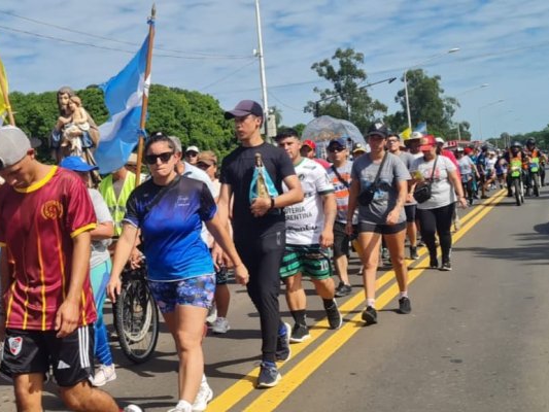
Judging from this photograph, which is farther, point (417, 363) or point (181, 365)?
point (417, 363)

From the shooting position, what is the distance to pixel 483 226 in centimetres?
1557

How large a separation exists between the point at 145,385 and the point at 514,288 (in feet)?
15.5

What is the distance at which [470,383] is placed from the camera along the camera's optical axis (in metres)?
5.01

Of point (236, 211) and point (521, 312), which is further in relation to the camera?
point (521, 312)

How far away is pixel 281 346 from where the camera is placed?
5.91 metres

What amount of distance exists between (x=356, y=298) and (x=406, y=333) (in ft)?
6.33

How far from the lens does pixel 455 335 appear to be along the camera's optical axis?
20.9 ft

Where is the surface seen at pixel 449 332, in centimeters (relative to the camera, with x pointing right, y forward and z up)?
(153, 648, -110)

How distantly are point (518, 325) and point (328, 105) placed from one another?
71.1 meters

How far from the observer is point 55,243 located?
12.0ft

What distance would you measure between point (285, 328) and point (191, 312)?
64.1 inches

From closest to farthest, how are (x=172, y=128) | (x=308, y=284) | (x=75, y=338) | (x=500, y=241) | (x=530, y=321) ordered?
1. (x=75, y=338)
2. (x=530, y=321)
3. (x=308, y=284)
4. (x=500, y=241)
5. (x=172, y=128)

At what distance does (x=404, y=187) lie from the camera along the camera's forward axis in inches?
281

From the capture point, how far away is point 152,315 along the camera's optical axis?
643cm

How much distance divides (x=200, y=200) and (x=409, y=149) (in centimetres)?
761

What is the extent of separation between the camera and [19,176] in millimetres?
3553

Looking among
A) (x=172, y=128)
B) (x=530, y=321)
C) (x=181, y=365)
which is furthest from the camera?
(x=172, y=128)

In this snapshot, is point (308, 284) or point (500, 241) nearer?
point (308, 284)

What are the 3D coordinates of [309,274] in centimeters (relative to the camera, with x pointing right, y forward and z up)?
(31, 649, -60)

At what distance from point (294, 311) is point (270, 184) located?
1510 mm

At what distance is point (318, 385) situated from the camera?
5150mm

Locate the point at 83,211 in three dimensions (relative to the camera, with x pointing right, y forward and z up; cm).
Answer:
(-95, 366, -3)
